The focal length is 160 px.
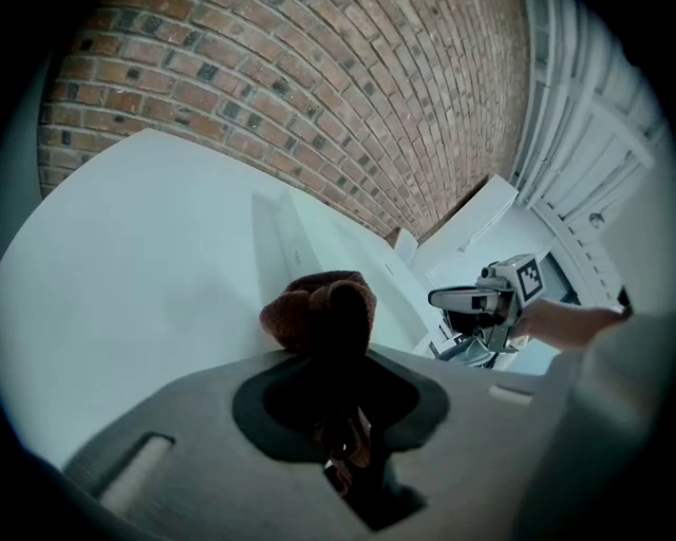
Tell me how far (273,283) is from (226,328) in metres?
0.081

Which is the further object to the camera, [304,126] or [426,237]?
[426,237]

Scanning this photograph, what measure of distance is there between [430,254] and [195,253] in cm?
156.9

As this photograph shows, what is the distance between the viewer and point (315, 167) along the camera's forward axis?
0.492 meters

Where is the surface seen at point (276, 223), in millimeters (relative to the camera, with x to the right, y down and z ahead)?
(-114, -82, 277)

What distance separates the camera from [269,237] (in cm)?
24.7

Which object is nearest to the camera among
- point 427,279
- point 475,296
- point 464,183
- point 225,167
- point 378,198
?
point 475,296

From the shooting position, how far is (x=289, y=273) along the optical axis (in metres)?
0.215

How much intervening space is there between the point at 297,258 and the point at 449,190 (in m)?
1.316

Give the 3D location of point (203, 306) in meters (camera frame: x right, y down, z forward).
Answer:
(-0.119, 0.035, 0.114)

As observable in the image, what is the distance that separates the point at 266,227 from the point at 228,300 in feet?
0.526

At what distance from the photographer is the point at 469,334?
226 millimetres

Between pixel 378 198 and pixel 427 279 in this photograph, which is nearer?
pixel 378 198

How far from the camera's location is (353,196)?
0.675m

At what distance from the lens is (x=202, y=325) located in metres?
0.103

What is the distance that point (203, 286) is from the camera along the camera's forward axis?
12.5cm

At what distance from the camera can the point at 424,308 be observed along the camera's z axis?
0.611 m
